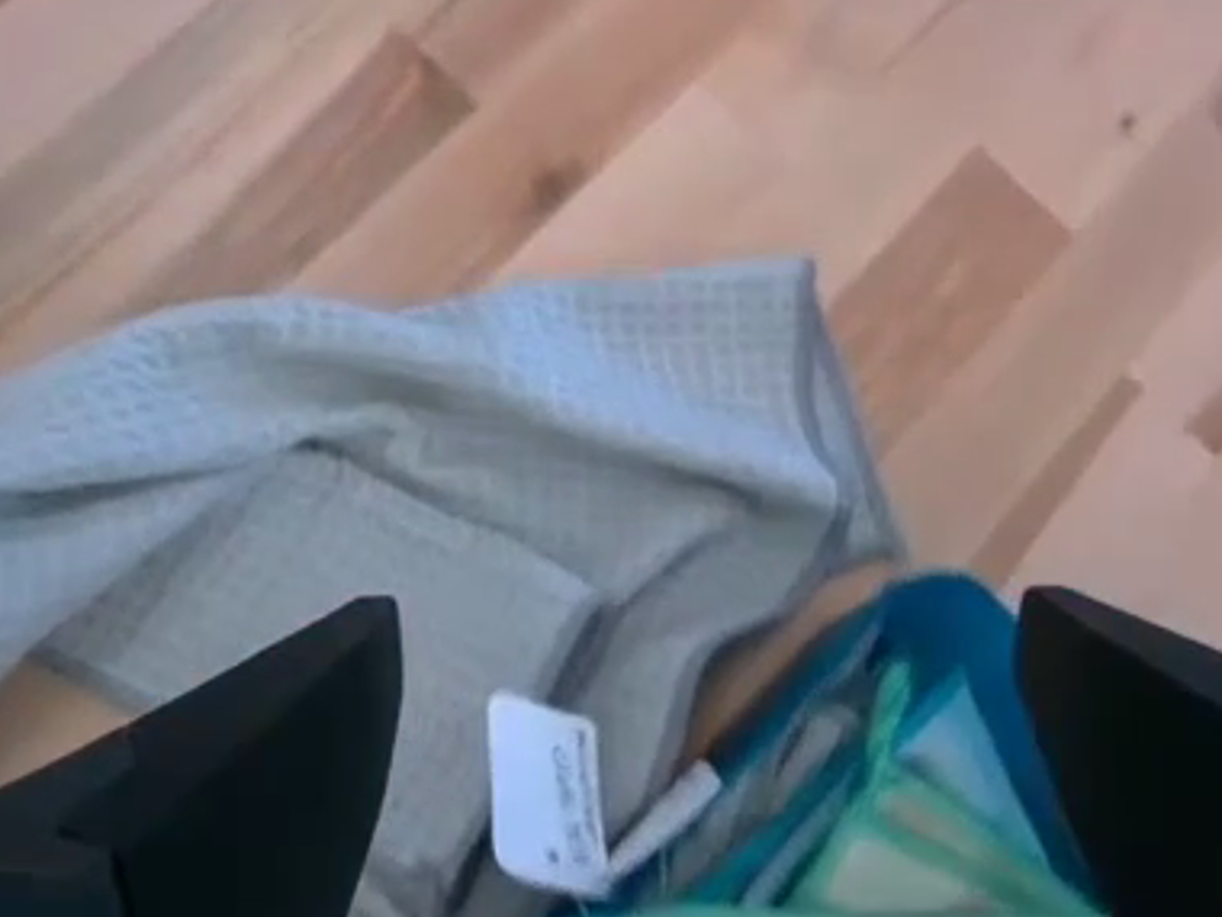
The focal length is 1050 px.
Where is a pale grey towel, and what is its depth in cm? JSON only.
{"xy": [551, 458], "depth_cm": 31.3}
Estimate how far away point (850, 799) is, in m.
0.26
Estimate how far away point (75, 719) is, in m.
0.30
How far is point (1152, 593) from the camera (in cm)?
34.7
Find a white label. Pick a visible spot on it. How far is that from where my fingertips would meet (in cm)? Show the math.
Where the fingertips would meet: at (704, 640), depth ≈ 11.0 cm
White label: at (545, 738), depth ≈ 27.2 cm
Forward = object depth - fingertip depth = 27.2 - 11.0 = 16.2 cm
Right of the fingertips ≈ -2.7 cm
Down from the fingertips ≈ 5.4 cm
Distance = sqrt(forward^2 + right^2 + down^2) = sqrt(16.2^2 + (-2.7)^2 + 5.4^2) = 17.3 cm
